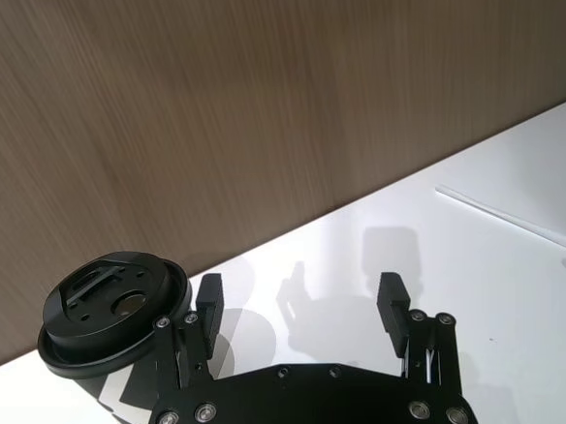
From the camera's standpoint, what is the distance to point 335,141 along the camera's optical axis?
419 mm

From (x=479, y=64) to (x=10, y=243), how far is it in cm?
53.9

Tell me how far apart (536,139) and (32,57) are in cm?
56.2

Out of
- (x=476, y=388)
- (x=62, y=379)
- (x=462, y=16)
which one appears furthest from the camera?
(x=462, y=16)

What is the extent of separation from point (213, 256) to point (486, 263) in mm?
261

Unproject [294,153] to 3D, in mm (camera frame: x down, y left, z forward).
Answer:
(-62, -12, 402)

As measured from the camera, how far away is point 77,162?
0.31 m

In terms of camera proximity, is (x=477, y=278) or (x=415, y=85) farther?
(x=415, y=85)

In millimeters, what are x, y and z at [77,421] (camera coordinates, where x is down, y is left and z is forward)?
(155, 152, 282)

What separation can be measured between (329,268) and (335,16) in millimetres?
242

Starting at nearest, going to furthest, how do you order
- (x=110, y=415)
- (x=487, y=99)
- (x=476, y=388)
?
(x=476, y=388) < (x=110, y=415) < (x=487, y=99)

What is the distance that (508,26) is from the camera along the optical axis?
463 mm

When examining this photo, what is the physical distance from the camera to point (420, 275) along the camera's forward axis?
33.0 cm

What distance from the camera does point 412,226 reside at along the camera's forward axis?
1.287ft

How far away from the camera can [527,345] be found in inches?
9.99

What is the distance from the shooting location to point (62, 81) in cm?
28.8

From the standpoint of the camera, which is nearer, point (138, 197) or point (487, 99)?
point (138, 197)

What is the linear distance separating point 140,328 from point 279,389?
0.11 meters

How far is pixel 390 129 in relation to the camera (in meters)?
0.45

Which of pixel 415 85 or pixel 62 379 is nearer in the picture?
pixel 62 379

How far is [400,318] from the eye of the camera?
0.16m

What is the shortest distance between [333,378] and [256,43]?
30.3 centimetres

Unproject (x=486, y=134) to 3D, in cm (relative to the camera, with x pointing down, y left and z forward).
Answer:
(-10.9, -28.4, 52.5)
